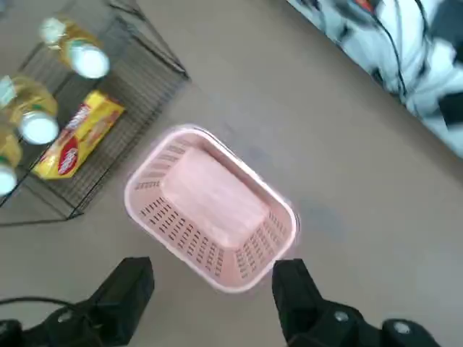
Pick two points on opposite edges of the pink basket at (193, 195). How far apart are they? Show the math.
Physical span ≈ 19.8 cm
Opposite edges: (174, 254), (248, 167)
Span in the image = √((248 - 174)² + (254 - 167)²) = 114 px
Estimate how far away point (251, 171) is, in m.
0.479
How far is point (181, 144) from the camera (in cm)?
54.9
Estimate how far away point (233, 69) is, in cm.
62.9
